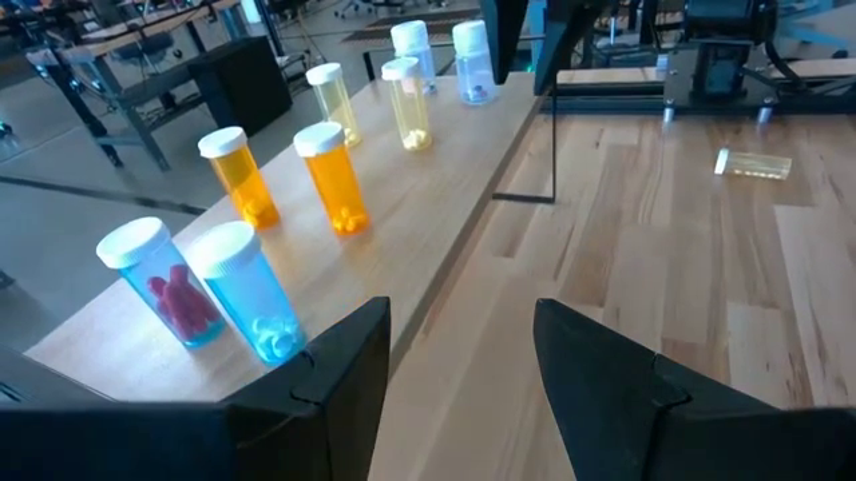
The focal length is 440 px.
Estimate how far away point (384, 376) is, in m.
0.095
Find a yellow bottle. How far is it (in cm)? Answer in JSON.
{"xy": [224, 148], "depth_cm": 25.3}
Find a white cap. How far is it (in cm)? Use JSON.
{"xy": [129, 245], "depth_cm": 18.2}
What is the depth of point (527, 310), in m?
0.383
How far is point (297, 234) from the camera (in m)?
0.275
